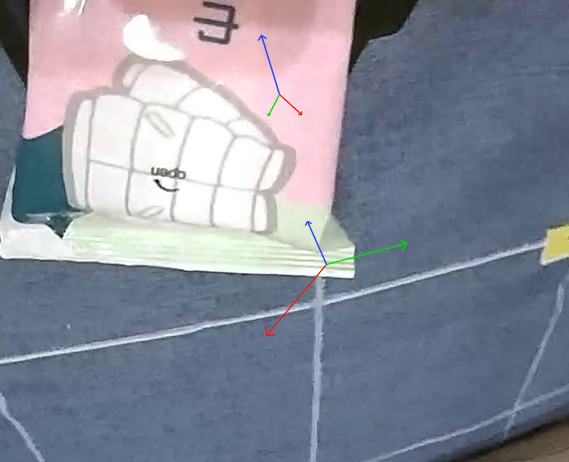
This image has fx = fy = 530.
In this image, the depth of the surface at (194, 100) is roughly 9.1 centimeters.
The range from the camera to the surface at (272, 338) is 18.6 centimeters.
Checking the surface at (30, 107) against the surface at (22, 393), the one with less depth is the surface at (30, 107).
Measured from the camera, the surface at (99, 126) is 9.2 centimeters away.
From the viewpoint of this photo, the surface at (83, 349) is 16.7 centimeters away.
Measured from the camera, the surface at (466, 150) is 16.2 centimeters away.
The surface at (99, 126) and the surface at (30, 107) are 1.5 centimeters apart.
